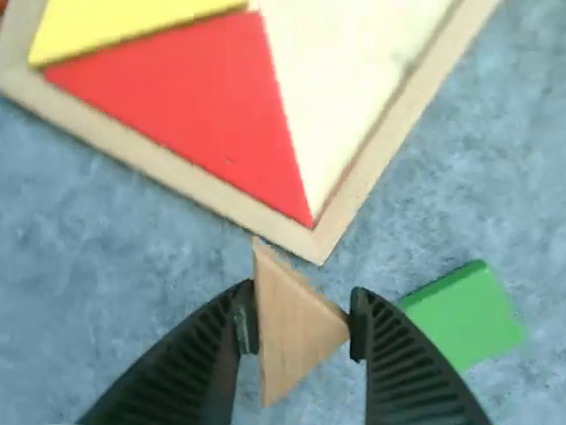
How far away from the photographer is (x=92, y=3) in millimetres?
134

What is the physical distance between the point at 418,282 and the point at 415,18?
0.302 ft

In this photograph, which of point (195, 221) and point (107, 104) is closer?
point (107, 104)

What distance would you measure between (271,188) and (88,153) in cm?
6.4

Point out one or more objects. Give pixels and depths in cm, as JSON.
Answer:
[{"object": "yellow triangle", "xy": [127, 3], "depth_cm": 13.4}, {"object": "red triangle", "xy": [190, 99], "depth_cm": 14.2}, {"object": "plain wooden triangle", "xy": [288, 339], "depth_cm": 11.9}]

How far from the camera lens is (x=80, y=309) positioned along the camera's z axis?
17.8 cm

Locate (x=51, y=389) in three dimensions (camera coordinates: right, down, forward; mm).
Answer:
(-93, 71, 189)

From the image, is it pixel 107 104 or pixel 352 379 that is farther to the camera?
pixel 352 379

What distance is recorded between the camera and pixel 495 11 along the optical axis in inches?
5.52

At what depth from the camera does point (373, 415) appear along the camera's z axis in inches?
3.24

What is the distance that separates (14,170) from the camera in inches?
6.35

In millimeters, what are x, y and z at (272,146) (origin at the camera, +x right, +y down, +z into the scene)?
(-3, -21, 146)

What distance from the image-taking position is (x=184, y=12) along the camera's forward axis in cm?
13.4

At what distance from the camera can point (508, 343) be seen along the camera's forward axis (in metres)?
0.167

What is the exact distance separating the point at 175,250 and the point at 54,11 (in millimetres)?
84

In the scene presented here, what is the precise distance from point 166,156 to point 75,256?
55 mm

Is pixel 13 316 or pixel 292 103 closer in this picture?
pixel 292 103

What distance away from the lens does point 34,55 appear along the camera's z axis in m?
0.140
